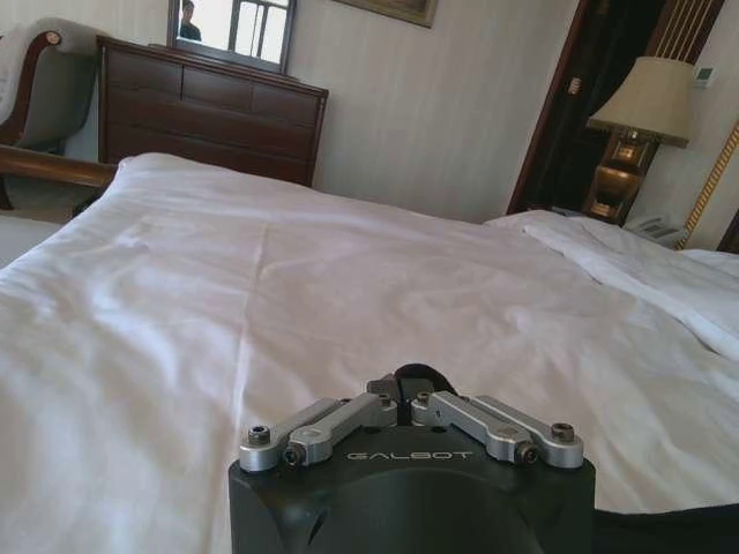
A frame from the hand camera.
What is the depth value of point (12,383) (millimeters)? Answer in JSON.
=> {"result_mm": 356}
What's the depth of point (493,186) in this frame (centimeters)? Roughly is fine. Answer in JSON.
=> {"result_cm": 343}
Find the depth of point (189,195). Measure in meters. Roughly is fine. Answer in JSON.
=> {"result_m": 0.90}
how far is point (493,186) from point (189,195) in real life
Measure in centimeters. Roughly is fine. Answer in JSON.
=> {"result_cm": 289}
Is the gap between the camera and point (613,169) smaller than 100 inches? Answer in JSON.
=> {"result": true}
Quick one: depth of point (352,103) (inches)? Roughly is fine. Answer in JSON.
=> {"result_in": 118}
